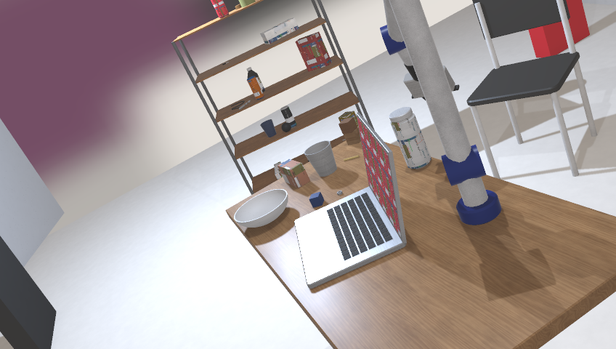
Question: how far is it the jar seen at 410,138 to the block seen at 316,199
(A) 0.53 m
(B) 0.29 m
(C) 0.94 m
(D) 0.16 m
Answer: B

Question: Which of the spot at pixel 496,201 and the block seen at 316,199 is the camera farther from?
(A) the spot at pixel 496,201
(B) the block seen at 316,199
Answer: B

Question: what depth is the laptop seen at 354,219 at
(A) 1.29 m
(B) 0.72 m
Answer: A

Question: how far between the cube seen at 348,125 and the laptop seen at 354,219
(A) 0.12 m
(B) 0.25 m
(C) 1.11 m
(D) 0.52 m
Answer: D

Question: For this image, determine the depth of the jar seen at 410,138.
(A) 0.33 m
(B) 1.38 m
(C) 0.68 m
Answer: B

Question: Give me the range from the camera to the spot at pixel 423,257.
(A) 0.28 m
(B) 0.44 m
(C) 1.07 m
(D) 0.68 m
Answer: C

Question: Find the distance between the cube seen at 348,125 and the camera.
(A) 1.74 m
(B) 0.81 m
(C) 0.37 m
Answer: A

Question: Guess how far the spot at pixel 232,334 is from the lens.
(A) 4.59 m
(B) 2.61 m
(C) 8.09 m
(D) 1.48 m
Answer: B

